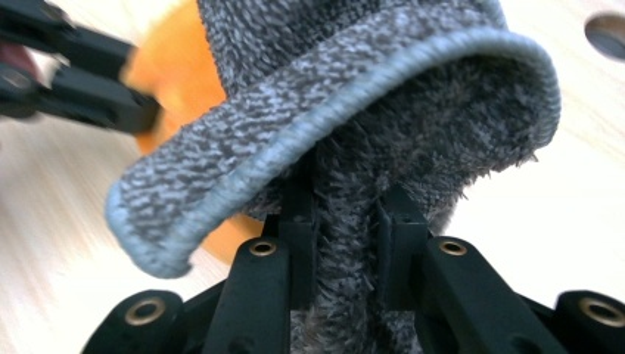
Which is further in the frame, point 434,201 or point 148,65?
point 148,65

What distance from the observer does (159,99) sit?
0.434ft

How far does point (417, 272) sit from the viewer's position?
7.3 cm

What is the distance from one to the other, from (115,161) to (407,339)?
20.4cm

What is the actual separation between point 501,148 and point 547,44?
225 mm

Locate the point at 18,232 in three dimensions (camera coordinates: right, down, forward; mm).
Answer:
(-176, 33, 191)

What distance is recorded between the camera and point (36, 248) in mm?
187

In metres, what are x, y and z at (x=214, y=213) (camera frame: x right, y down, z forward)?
(-0.020, 0.008, 0.066)

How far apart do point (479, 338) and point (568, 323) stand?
21 millimetres

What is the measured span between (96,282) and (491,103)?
0.690 feet

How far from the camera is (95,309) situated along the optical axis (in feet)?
0.573

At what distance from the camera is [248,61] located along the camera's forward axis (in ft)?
0.287

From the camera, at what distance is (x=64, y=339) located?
0.554 ft

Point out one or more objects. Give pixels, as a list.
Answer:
- fuzzy grey cloth [354, 111]

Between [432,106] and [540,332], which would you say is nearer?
[540,332]

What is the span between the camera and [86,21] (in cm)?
25.7

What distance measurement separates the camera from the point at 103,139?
0.216 meters

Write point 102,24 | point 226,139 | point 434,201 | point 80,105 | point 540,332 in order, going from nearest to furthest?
point 540,332 → point 226,139 → point 434,201 → point 80,105 → point 102,24
